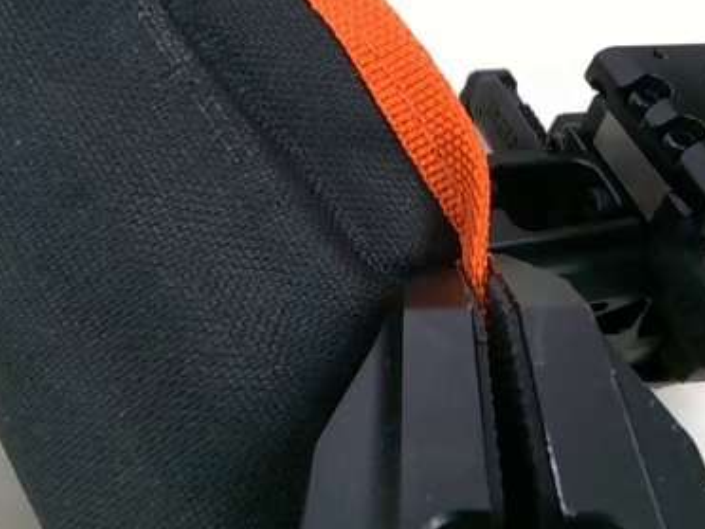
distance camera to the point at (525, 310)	7.7 cm
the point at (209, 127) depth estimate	10.4 cm
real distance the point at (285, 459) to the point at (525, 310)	3.4 cm
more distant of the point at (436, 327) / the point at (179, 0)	The point at (179, 0)
